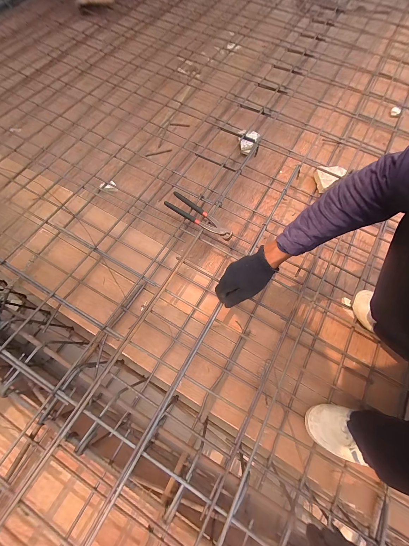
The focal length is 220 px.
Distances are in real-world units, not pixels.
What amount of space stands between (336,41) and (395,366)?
144.6cm

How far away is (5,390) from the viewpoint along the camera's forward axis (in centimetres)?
47.5

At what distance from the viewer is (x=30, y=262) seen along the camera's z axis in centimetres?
60.8

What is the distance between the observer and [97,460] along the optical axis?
17.27 inches

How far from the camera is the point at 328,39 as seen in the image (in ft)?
3.509

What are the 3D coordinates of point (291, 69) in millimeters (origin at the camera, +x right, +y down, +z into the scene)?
(372, -868, 948)

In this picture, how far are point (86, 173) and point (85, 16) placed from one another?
1.076 m

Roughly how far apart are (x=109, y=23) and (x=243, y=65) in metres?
0.744

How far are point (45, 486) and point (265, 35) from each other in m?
1.814

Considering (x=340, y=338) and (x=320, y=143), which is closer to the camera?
(x=340, y=338)

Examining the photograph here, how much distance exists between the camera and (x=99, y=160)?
2.459 ft

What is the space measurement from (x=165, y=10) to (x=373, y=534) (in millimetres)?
2127

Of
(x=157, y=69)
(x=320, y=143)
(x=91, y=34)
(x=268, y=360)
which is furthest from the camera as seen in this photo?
(x=91, y=34)

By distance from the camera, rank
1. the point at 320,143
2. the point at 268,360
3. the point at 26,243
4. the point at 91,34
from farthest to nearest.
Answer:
the point at 91,34 → the point at 320,143 → the point at 26,243 → the point at 268,360

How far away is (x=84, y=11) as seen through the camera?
1.140 metres

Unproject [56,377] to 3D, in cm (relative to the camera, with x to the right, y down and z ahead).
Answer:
(-48.1, 33.9, 72.1)

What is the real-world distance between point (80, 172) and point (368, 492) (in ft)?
3.686

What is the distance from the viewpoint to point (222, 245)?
65.4 cm

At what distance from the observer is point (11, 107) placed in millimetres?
859

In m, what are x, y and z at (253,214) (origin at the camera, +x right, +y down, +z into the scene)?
(0.154, -0.184, 0.699)

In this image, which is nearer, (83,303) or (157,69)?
(83,303)

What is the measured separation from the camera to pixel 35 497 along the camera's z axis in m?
0.453

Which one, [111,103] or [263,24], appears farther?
[263,24]
